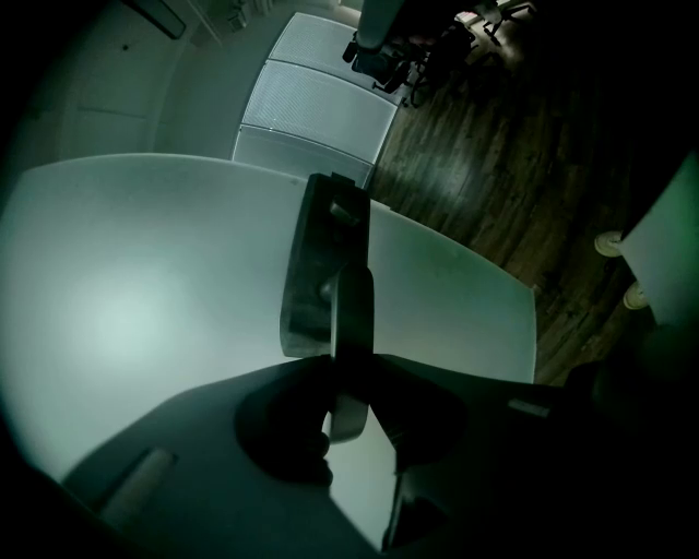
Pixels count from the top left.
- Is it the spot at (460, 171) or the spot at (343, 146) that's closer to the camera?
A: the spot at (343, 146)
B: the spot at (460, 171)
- B
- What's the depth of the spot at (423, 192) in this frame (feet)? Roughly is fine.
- 5 feet.
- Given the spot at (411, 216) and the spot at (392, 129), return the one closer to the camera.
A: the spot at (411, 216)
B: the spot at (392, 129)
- A
